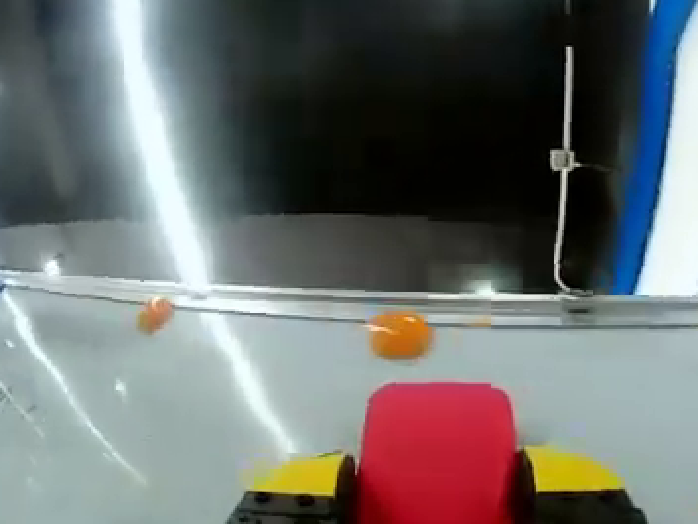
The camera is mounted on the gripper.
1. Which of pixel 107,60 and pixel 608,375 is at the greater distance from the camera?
Pixel 107,60
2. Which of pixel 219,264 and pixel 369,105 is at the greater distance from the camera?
Pixel 219,264
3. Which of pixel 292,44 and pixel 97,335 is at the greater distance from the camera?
Pixel 292,44
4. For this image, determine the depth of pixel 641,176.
1.00 meters
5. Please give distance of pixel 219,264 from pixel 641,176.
1.96 meters
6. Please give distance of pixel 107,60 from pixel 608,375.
2.36 meters
